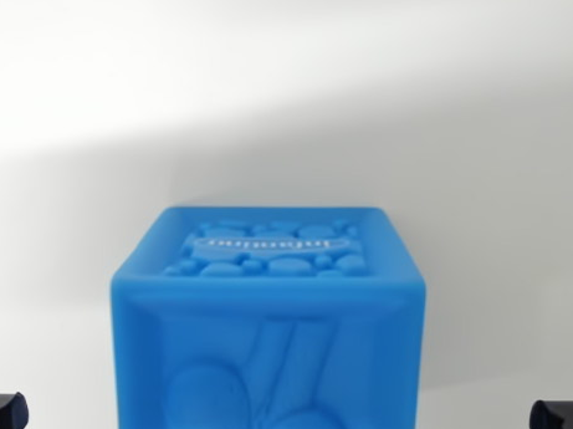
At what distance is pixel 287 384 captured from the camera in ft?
0.359

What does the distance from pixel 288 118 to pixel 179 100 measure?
0.026 metres

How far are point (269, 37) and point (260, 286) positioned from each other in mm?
65

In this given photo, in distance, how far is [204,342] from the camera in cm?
10.9

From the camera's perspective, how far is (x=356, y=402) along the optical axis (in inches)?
4.29

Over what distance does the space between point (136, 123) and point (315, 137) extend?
4.2 centimetres

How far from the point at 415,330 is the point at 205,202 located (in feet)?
0.224

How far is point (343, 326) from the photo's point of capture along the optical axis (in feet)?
0.349

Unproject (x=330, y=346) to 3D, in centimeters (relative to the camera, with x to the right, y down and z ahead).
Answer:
(0.8, 2.3, 10.8)

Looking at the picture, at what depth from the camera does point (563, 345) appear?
0.535 feet

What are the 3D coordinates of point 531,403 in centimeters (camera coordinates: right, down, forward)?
(6.6, 5.1, 16.7)

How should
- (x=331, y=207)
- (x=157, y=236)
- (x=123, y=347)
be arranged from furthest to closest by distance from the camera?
(x=331, y=207) > (x=157, y=236) > (x=123, y=347)

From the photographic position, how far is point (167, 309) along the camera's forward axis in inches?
4.21

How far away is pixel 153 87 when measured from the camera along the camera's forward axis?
0.487ft

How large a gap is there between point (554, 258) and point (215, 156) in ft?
0.289

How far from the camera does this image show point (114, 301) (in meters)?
0.107

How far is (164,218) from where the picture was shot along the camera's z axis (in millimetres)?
146

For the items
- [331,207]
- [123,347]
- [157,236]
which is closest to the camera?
[123,347]

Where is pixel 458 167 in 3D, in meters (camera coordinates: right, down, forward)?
(0.041, -0.011, 0.152)

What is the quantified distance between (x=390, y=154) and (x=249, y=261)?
5.2 centimetres

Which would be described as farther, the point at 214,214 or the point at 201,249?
the point at 214,214

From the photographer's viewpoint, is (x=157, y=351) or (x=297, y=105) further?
(x=297, y=105)

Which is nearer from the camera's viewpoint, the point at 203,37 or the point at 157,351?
the point at 157,351
